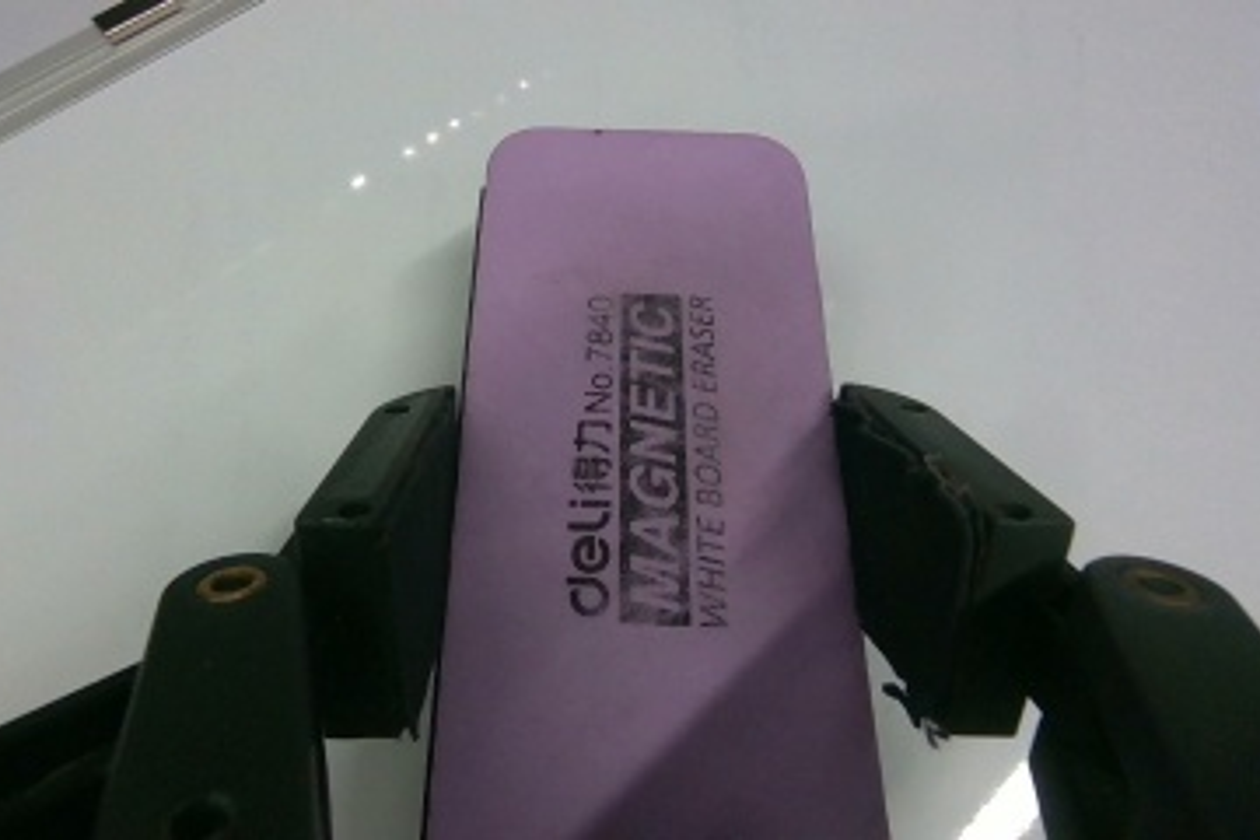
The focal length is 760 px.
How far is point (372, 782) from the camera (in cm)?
10.8
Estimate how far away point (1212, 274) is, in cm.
14.5
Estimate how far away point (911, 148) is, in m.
0.159
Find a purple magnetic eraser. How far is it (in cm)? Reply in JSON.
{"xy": [652, 712], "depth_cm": 7.7}
